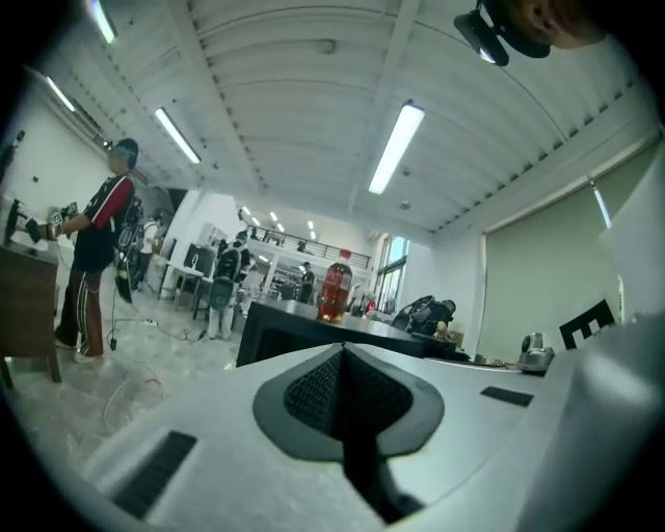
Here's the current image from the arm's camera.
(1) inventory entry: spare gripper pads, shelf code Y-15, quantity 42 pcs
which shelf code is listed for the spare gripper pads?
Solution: the spare gripper pads are listed under shelf code Y-15.
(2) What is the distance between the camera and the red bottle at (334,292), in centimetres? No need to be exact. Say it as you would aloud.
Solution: Thirty-three centimetres.
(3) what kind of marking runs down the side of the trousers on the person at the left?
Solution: light-coloured stripes
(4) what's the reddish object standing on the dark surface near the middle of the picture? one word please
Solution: bottle
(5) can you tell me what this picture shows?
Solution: it's a wide fisheye view from a gripper in a bright workshop-like room, with people standing around, tables and a bottle on a dark surface ahead.
